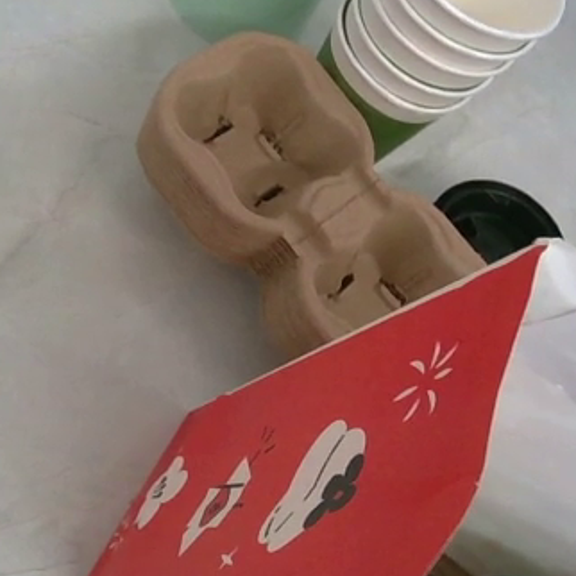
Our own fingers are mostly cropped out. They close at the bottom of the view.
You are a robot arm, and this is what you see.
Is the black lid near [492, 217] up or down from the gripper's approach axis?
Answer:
down
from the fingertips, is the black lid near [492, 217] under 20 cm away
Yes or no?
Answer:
no
